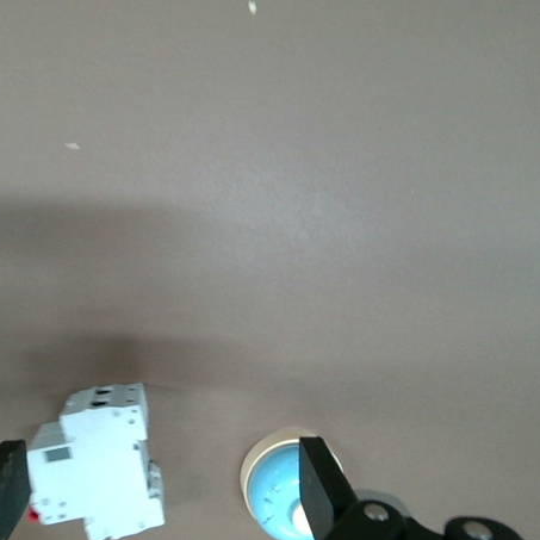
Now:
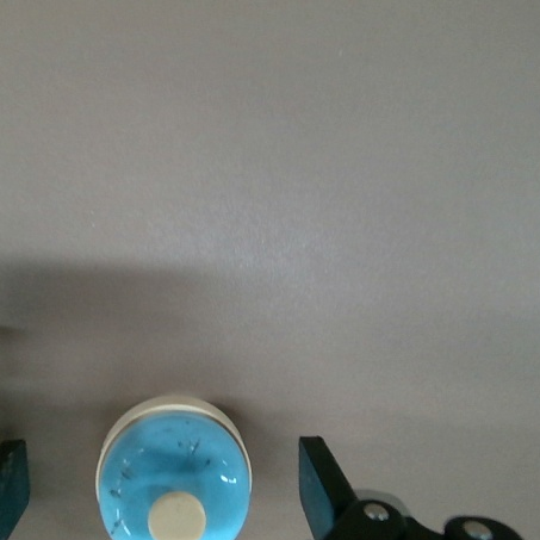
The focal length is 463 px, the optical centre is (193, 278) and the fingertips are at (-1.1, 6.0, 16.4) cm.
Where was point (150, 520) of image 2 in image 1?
[294, 516]
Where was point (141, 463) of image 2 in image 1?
[283, 482]
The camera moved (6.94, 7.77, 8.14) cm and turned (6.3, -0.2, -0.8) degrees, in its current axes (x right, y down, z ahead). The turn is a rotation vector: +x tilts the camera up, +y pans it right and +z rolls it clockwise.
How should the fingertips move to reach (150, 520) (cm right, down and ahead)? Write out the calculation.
Match in image 1: (294, 516)
Lens distortion: small
Corrected for the turn = (294, 516) rotated by (-6.3, 0.2, 0.8) degrees = (299, 586)
Disparity in x = 299 - 150 = 149 px
Pixels from centre = 299 - 193 = 106 px
Depth = (focal length * move right - pixels from centre * move ahead) / disparity = (463 * 6.94 - 106 * 8.14) / 149 = (3213.22 - 862.84) / 149 = 2350.38 / 149 = 15.8 cm
Right of the camera = (x - centre x) * depth / focal length = (150 - 193) * 15.8 / 463 = -1.5 cm
Down from the camera = (y - centre y) * depth / focal length = (520 - 278) * 15.8 / 463 = 8.3 cm
From the fingertips = (right, down, depth) - fingertips = (-1.5, 8.3, 15.8) - (-1.1, 6.0, 16.4) = (-0.4, 2.3, -0.6) cm
Between the fingers? no
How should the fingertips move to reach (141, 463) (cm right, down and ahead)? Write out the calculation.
Match in image 1: (283, 482)
Lens distortion: small
Corrected for the turn = (283, 482) rotated by (-6.3, 0.2, 0.8) degrees = (287, 548)
Disparity in x = 287 - 141 = 146 px
Pixels from centre = 287 - 193 = 94 px
Depth = (focal length * move right - pixels from centre * move ahead) / disparity = (463 * 6.94 - 94 * 8.14) / 146 = (3213.22 - 765.16) / 146 = 2448.06 / 146 = 16.8 cm
Right of the camera = (x - centre x) * depth / focal length = (141 - 193) * 16.8 / 463 = -1.9 cm
Down from the camera = (y - centre y) * depth / focal length = (463 - 278) * 16.8 / 463 = 6.7 cm
From the fingertips = (right, down, depth) - fingertips = (-1.9, 6.7, 16.8) - (-1.1, 6.0, 16.4) = (-0.8, 0.7, 0.4) cm
Between the fingers? yes
